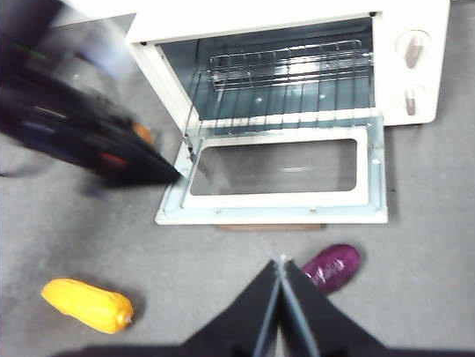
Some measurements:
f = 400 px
fingertip-to-corn cob displacement ... left by 227 millimetres, down by 215 millimetres and forward by 267 millimetres
